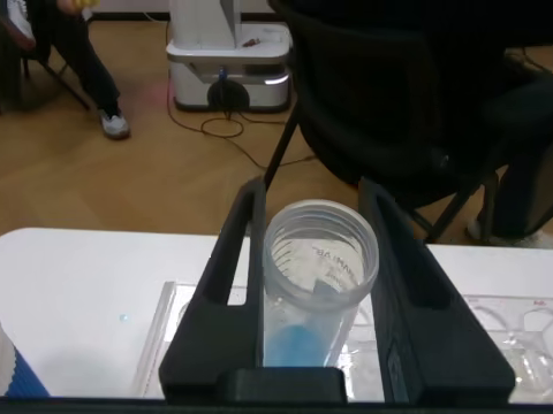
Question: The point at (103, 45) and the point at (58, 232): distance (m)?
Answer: ~2.59 metres

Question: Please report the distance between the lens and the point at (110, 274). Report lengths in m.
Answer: ~0.30 metres

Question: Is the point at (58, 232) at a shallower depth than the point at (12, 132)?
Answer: yes

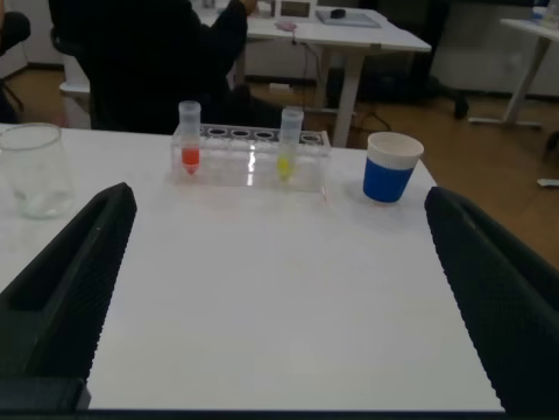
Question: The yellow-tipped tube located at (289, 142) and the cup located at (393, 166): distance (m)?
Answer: ~0.15 metres

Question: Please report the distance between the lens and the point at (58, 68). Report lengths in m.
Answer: ~3.34 metres

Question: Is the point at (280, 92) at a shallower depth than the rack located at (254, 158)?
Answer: no

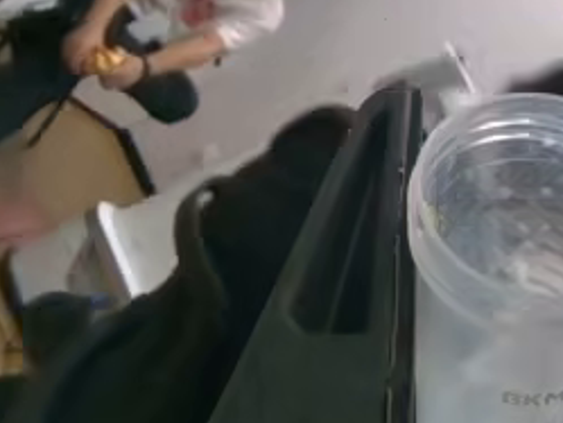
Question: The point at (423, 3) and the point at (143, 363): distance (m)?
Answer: ~3.05 metres

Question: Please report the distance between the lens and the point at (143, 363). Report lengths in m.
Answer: ~0.74 metres

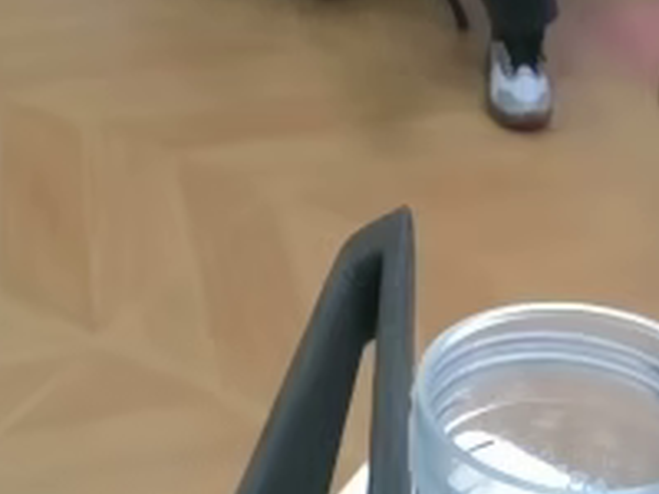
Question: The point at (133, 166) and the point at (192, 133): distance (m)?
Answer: ~0.12 metres

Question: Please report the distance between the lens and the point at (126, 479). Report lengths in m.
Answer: ~1.30 metres

